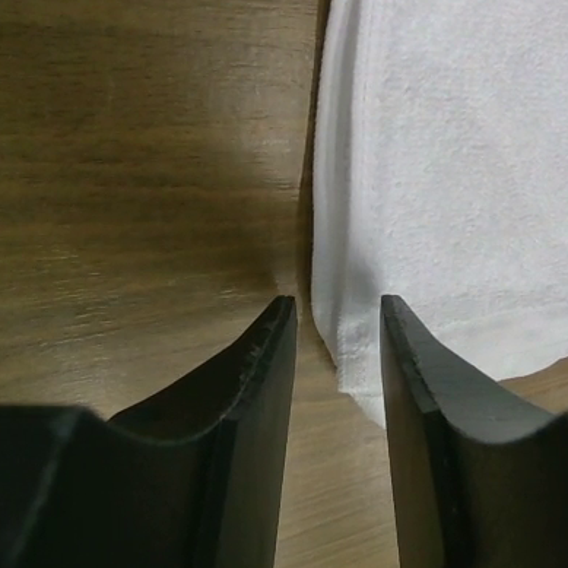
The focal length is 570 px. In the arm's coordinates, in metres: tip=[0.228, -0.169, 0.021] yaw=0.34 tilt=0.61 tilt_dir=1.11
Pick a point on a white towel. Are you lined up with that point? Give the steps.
White towel: at (559, 142)
Spot straight below the gripper: (317, 283)
Gap right in the picture ≈ 0.081 m
Gap up in the picture ≈ 0.029 m
Picture right, in the arm's axes = (cos(yaw), sin(yaw)) = (cos(0.34), sin(0.34)) = (0.943, 0.333)
Picture up, in the arm's axes = (-sin(yaw), cos(yaw)) = (-0.333, 0.943)
Move = gap right × picture right + gap up × picture up = 0.081 × (0.943, 0.333) + 0.029 × (-0.333, 0.943) = (0.067, 0.054) m
Goal = tip + move = (0.228, -0.169) + (0.067, 0.054) = (0.295, -0.115) m
Length of the move = √(0.067² + 0.054²) = 0.086 m
Lined up (within 0.02 m)? 0.086 ≥ 0.02, so no
